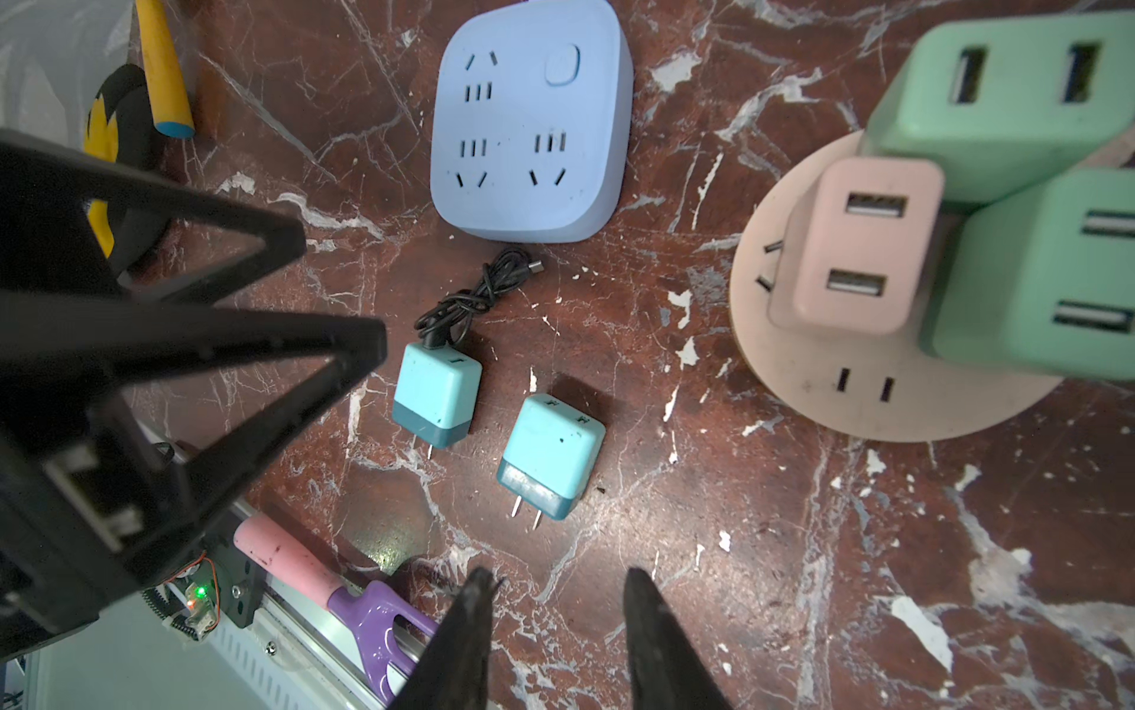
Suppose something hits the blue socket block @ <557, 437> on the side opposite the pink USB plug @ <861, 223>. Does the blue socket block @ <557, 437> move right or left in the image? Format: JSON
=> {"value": "right"}
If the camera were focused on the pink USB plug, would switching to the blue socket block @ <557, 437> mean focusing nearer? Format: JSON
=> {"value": "no"}
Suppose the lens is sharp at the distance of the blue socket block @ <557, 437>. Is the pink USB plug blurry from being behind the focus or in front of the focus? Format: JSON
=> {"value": "in front of the focus"}
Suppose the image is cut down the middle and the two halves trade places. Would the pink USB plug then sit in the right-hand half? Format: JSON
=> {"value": "no"}
